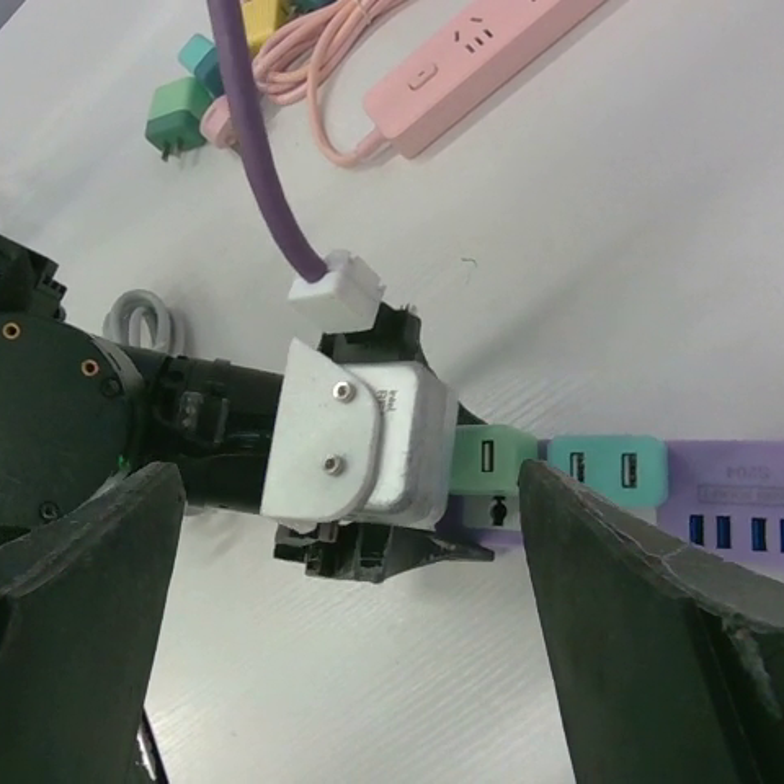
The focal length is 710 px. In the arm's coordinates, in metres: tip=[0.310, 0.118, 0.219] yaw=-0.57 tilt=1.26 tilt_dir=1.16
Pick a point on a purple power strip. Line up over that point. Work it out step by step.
Purple power strip: at (748, 505)
Where the gripper would land: (410, 502)
Error right in the image ≈ 0.083 m
Error up in the image ≈ 0.014 m
Image right, in the arm's axes = (cos(yaw), sin(yaw)) = (cos(-0.57), sin(-0.57)) = (0.842, -0.540)
Image up, in the arm's axes = (-sin(yaw), cos(yaw)) = (0.540, 0.842)
Move = error right × image right + error up × image up = 0.083 × (0.842, -0.540) + 0.014 × (0.540, 0.842) = (0.077, -0.033) m
Target = tip + move = (0.310, 0.118) + (0.077, -0.033) = (0.387, 0.085) m
Distance to move = √(0.077² + (-0.033)²) = 0.084 m
Lined up before the move (within 0.02 m)? 0.084 ≥ 0.02, so no
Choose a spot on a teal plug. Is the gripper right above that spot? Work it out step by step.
Teal plug: at (614, 464)
Where the gripper would land: (410, 502)
Error right in the image ≈ 0.040 m
Error up in the image ≈ 0.027 m
Image right, in the arm's axes = (cos(yaw), sin(yaw)) = (cos(-0.57), sin(-0.57)) = (0.842, -0.540)
Image up, in the arm's axes = (-sin(yaw), cos(yaw)) = (0.540, 0.842)
Move = error right × image right + error up × image up = 0.040 × (0.842, -0.540) + 0.027 × (0.540, 0.842) = (0.048, 0.001) m
Target = tip + move = (0.310, 0.118) + (0.048, 0.001) = (0.358, 0.119) m
Distance to move = √(0.048² + 0.001²) = 0.048 m
Lined up (within 0.02 m)? 0.048 ≥ 0.02, so no
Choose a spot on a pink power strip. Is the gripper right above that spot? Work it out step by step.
Pink power strip: at (422, 118)
Where the gripper would land: (410, 502)
Error right in the image ≈ -0.046 m
Error up in the image ≈ 0.252 m
Image right, in the arm's axes = (cos(yaw), sin(yaw)) = (cos(-0.57), sin(-0.57)) = (0.842, -0.540)
Image up, in the arm's axes = (-sin(yaw), cos(yaw)) = (0.540, 0.842)
Move = error right × image right + error up × image up = -0.046 × (0.842, -0.540) + 0.252 × (0.540, 0.842) = (0.097, 0.237) m
Target = tip + move = (0.310, 0.118) + (0.097, 0.237) = (0.407, 0.355) m
Distance to move = √(0.097² + 0.237²) = 0.256 m
Lined up (within 0.02 m)? 0.256 ≥ 0.02, so no
